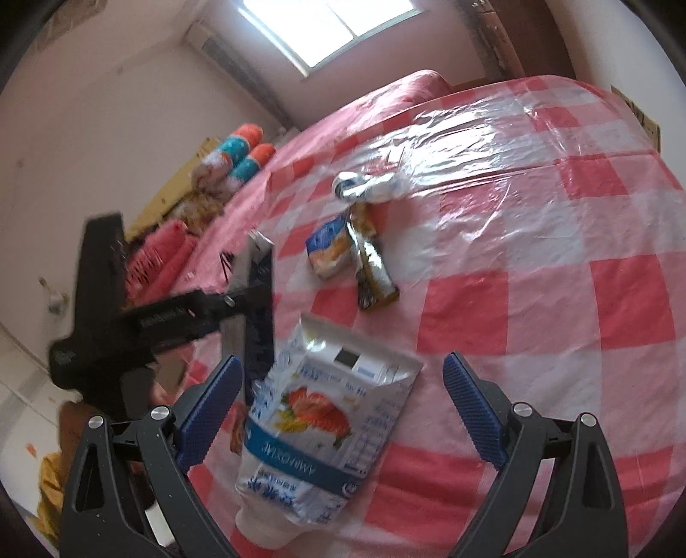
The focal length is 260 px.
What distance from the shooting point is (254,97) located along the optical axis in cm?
234.9

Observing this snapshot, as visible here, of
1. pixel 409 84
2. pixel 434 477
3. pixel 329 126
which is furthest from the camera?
pixel 329 126

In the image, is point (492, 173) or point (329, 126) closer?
point (492, 173)

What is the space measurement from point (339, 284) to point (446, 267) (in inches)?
3.93

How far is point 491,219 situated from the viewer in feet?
0.57

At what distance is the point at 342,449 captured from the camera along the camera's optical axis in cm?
12.6

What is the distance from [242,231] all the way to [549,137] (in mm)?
1053

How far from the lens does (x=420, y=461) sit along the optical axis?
11.4 centimetres

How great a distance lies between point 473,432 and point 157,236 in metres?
1.94

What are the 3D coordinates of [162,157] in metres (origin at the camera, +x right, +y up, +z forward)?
(-1.753, 1.206, 1.854)

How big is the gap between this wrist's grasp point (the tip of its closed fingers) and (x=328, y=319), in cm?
9.6

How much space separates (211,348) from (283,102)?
3.10 metres

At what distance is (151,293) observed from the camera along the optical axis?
1369 millimetres

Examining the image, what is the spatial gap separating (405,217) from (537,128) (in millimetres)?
185

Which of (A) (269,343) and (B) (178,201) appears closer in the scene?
(A) (269,343)

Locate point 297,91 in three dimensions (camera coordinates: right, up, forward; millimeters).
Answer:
(-530, 2119, 2313)

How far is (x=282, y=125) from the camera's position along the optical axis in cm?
266.3

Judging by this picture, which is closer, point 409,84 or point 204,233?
point 409,84

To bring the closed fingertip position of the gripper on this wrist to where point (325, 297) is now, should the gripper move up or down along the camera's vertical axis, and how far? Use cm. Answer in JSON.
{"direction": "up", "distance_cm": 2.5}

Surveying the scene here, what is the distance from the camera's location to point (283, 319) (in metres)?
0.27

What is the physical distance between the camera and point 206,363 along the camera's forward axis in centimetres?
32.5

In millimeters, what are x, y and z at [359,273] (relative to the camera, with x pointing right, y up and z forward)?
(10, 8, 203)

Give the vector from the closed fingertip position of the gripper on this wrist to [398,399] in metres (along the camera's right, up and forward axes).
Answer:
(0.029, -0.030, 0.011)

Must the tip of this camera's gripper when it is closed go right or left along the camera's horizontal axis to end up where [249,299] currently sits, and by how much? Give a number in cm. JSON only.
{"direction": "left", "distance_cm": 6.9}

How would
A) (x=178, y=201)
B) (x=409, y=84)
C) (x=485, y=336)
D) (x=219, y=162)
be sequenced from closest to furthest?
(x=485, y=336) < (x=409, y=84) < (x=219, y=162) < (x=178, y=201)

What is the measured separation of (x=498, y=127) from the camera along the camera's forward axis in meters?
0.22

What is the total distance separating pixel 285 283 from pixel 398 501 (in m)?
0.25
